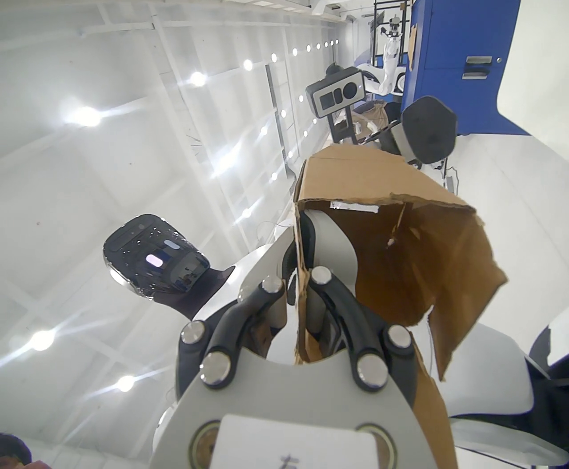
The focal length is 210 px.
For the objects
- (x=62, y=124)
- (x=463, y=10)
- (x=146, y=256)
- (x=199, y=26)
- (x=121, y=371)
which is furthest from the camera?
(x=199, y=26)

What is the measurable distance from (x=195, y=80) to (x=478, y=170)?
14.730 feet

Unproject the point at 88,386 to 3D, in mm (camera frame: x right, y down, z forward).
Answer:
(-2724, 2181, 2584)

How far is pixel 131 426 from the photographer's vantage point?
9.806 feet

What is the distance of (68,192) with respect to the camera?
2.504 m

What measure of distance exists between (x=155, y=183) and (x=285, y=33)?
552.9cm

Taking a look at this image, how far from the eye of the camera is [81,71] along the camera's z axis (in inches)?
96.65

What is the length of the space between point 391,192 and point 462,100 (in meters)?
1.329

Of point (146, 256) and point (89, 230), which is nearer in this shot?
point (146, 256)

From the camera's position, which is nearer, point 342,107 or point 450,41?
point 342,107

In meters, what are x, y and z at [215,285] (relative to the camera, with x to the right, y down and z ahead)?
(-0.161, 0.133, 0.469)

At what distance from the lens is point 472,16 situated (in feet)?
2.634

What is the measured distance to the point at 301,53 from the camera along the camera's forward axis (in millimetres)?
6289

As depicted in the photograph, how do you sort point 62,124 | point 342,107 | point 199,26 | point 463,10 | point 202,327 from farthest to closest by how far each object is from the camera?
point 199,26 > point 62,124 > point 463,10 > point 342,107 > point 202,327

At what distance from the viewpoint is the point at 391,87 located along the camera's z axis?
1.905 metres

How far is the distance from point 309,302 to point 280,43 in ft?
24.078

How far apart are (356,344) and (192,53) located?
5.121 m

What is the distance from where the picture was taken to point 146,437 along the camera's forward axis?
3155 millimetres

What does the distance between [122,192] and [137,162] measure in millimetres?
512

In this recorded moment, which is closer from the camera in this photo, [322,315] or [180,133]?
[322,315]

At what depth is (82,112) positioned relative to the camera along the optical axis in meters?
2.530

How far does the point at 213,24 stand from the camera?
12.850 feet

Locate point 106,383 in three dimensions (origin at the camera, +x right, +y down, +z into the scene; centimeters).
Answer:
(-259.3, 223.6, 275.5)
